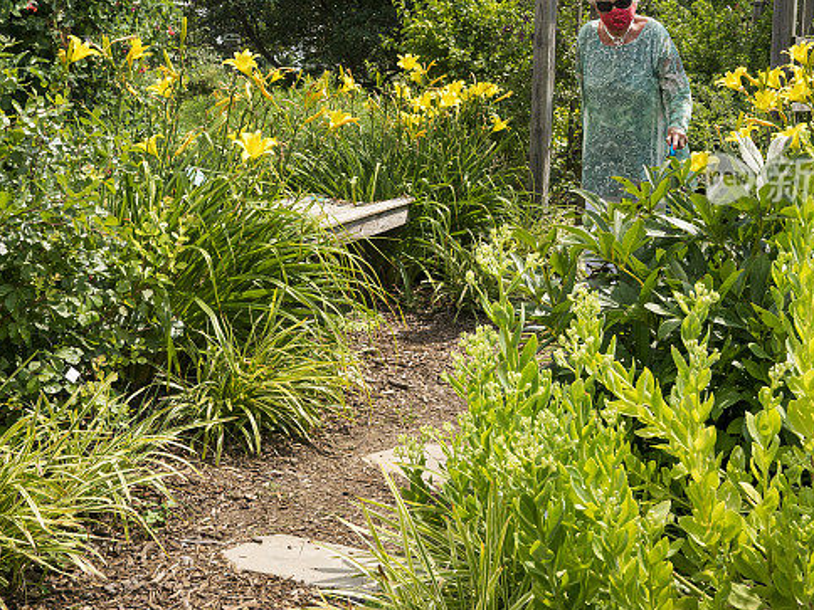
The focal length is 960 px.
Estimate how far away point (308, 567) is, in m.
2.40
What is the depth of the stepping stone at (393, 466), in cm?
313.7
